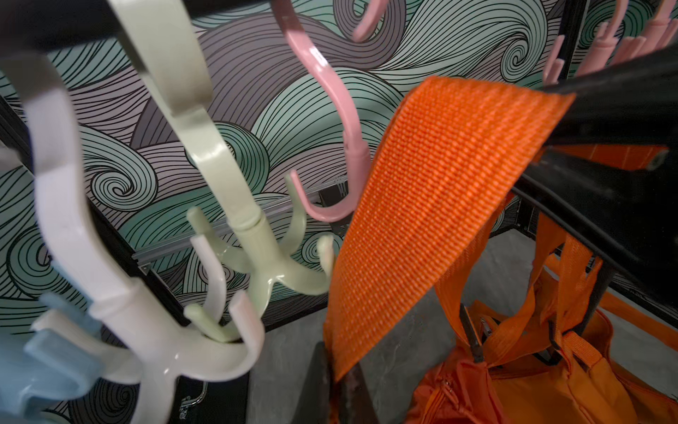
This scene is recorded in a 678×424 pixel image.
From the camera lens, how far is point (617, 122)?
0.061m

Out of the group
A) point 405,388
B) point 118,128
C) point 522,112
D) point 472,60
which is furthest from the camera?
point 472,60

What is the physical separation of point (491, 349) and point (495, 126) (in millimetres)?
418

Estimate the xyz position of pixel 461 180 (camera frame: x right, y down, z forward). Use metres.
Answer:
(0.035, -0.009, 0.065)

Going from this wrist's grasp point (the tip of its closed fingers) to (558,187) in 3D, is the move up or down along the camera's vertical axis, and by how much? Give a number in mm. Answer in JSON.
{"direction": "up", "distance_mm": 59}

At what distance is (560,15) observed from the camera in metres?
0.632

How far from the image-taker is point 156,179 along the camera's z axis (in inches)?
21.17

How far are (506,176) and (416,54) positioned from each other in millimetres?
638

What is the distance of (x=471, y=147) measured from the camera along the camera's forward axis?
6.5cm

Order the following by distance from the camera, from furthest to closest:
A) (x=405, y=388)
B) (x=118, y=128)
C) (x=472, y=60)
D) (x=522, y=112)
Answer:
1. (x=472, y=60)
2. (x=405, y=388)
3. (x=118, y=128)
4. (x=522, y=112)

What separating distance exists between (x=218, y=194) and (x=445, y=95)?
8.5 cm

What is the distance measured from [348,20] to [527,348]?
634 millimetres

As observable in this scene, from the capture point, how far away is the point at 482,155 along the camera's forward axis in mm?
64

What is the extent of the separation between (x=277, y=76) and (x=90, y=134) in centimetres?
38.3

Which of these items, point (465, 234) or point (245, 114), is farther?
point (245, 114)

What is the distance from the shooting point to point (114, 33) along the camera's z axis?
6.0 cm

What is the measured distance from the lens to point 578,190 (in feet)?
0.250

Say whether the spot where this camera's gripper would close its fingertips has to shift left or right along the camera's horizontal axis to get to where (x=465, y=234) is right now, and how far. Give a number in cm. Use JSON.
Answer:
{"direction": "right", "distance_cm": 3.5}

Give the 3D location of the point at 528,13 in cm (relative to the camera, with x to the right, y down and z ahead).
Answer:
(49.5, -48.4, 60.5)

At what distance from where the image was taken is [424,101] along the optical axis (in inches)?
2.93

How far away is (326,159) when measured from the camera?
0.627m

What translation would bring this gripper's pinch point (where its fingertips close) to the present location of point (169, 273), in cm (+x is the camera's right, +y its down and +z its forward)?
(-45.0, 9.4, 55.3)

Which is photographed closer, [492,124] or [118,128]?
[492,124]

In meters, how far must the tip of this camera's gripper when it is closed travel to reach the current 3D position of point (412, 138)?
0.080

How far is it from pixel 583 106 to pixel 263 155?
0.578 m

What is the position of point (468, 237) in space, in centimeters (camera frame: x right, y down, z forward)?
(3.6, 0.5, 6.4)

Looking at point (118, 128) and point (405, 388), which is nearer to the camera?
point (118, 128)
